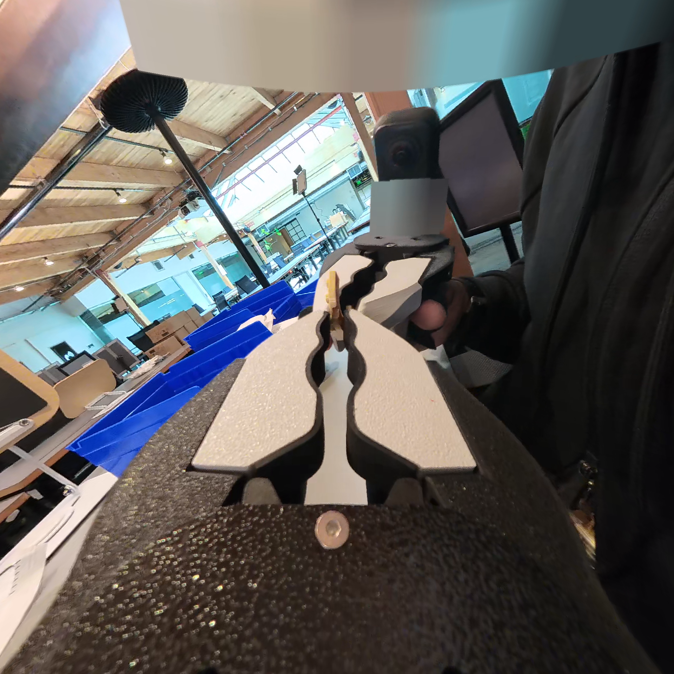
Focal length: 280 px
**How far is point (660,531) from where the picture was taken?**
12.0 centimeters, roughly.

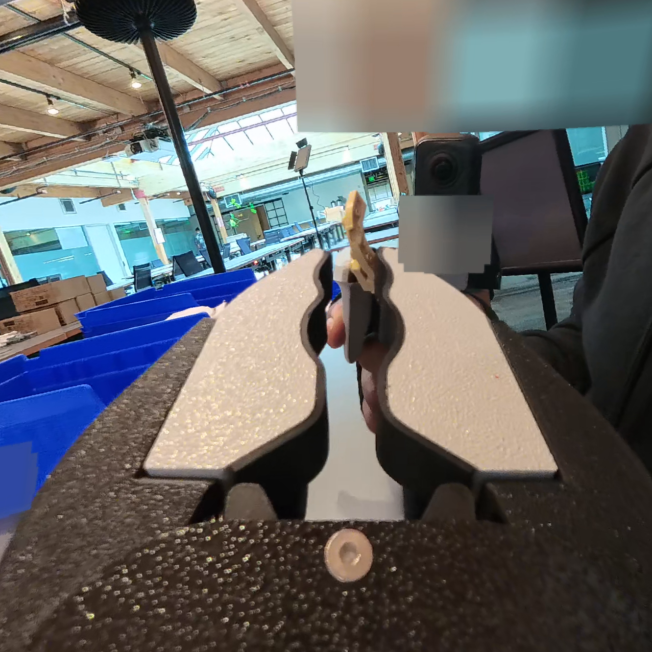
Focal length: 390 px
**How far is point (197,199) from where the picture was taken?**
158.7 centimeters, roughly.

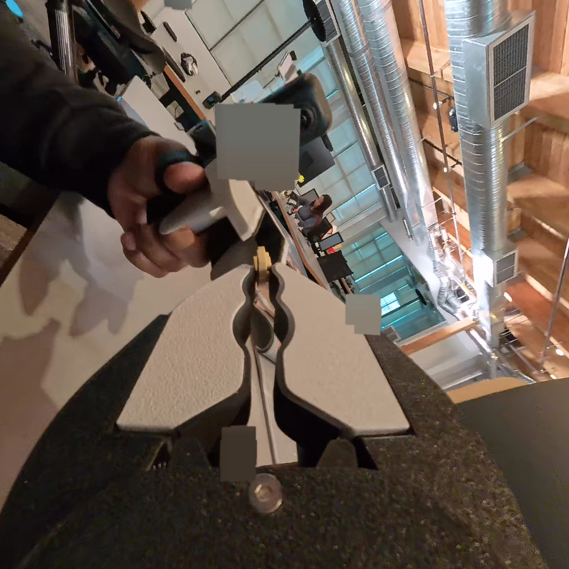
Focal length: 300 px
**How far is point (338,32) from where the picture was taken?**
470.8 centimeters, roughly.

